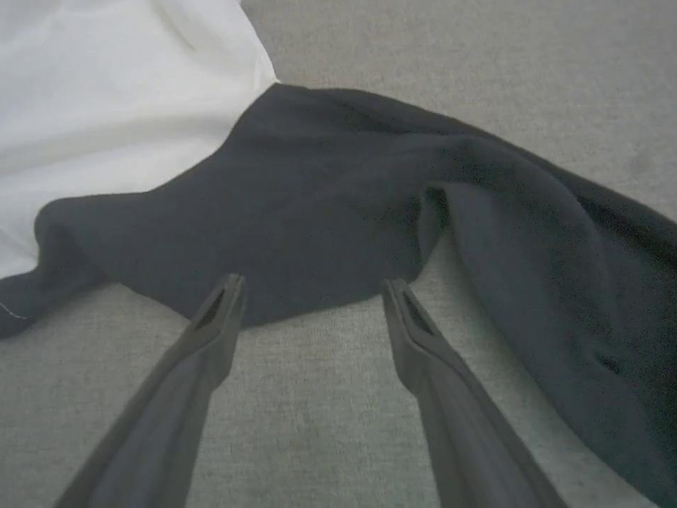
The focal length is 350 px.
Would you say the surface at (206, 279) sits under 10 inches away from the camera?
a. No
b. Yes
b
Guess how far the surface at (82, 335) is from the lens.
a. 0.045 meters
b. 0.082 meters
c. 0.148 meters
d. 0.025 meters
c
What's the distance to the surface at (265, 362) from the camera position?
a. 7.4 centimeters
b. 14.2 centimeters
b
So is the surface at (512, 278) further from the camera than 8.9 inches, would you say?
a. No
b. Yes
a
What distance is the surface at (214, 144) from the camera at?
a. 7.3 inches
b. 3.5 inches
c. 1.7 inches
a
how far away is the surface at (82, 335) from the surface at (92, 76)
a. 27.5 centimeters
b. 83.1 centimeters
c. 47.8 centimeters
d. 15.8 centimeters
d
